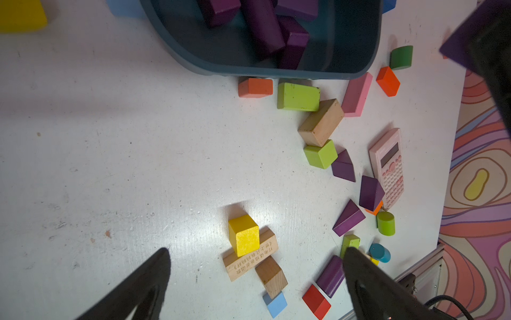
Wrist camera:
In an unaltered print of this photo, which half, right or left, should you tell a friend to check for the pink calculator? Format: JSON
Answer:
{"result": "right"}
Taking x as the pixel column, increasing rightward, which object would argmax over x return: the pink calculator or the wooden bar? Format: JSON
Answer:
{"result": "the pink calculator"}
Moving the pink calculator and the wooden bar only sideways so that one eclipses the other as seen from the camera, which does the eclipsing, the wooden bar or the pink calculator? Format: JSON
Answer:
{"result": "the wooden bar"}
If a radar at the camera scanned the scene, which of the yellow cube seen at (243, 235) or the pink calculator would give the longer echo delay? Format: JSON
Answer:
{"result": "the pink calculator"}
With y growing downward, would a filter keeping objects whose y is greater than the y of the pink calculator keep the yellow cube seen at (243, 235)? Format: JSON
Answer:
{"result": "yes"}
